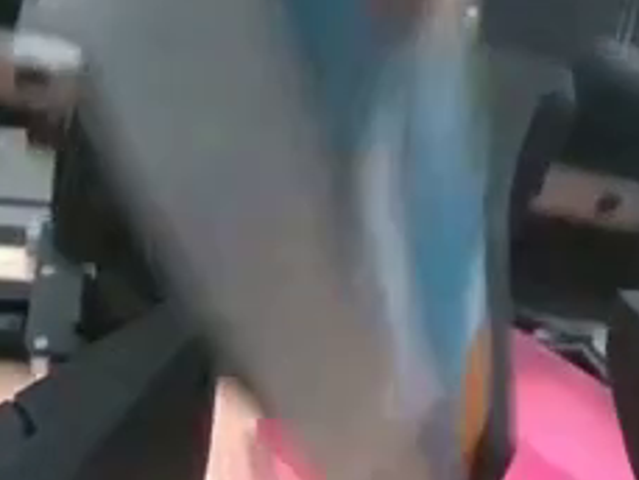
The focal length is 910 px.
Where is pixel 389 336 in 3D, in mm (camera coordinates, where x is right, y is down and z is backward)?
(7, 9, -87)

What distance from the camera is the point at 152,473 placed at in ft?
0.268

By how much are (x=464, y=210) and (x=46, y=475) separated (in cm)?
4.7

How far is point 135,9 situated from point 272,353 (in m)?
0.036

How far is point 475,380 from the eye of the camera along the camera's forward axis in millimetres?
103

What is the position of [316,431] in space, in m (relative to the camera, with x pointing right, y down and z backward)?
(0.000, 0.020, -0.096)

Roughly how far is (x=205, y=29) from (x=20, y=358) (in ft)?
1.967

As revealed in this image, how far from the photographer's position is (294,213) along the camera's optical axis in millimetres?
77

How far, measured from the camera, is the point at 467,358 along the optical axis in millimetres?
99

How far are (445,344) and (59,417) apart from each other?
0.040 m

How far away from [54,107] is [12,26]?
0.063 feet

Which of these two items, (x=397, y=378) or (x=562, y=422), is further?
(x=562, y=422)

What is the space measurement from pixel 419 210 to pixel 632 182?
0.444 feet

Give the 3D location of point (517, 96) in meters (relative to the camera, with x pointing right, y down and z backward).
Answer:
(0.036, -0.026, -0.160)

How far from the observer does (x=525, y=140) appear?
0.160 metres

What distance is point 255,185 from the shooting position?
75 mm

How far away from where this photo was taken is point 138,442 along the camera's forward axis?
0.078m

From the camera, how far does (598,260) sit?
214mm

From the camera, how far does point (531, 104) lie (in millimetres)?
161
